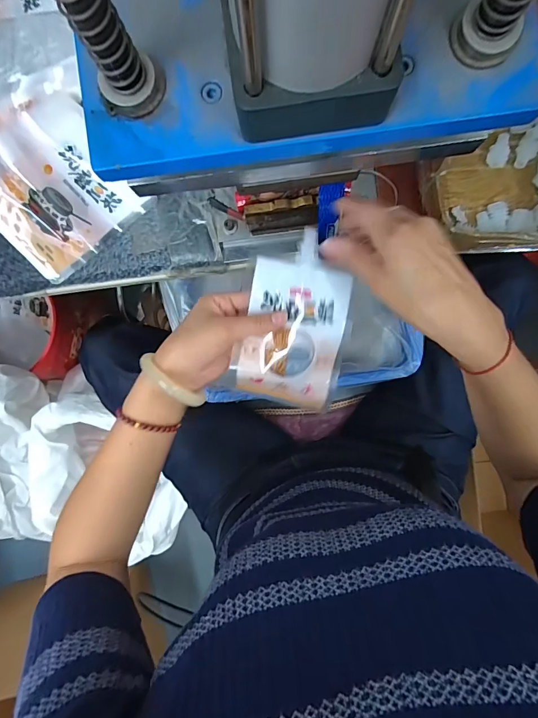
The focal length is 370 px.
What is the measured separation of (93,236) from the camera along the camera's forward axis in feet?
1.363

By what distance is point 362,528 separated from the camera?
10.44 inches

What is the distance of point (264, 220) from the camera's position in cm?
39.4

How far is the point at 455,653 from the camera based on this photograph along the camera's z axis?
0.186 meters

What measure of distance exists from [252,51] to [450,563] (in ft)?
0.946

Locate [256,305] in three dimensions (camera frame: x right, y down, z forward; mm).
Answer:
(-12, -51, 358)

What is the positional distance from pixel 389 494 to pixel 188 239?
36.5 centimetres

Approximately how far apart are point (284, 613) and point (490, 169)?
1.503 feet

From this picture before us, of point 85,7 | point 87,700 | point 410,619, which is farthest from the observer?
point 87,700

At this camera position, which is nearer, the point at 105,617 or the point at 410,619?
the point at 410,619

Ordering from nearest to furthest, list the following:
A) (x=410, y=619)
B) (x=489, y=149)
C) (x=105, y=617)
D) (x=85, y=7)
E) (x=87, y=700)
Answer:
(x=85, y=7) → (x=410, y=619) → (x=87, y=700) → (x=105, y=617) → (x=489, y=149)

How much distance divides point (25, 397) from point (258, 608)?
71.6 cm

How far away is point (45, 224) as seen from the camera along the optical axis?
409 millimetres

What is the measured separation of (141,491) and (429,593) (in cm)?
27.0

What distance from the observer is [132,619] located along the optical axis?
1.079 feet

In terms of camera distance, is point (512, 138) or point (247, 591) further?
point (512, 138)

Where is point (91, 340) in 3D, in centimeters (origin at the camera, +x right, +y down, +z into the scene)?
(-29.6, -3.1, 62.5)

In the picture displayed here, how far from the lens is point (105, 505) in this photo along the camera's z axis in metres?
0.354

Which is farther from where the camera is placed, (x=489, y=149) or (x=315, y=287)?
(x=489, y=149)

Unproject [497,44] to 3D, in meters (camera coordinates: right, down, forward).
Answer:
(0.112, -0.154, 0.184)

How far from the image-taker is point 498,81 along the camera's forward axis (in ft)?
0.635

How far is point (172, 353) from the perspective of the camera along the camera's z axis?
336 mm

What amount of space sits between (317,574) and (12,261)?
0.460 metres
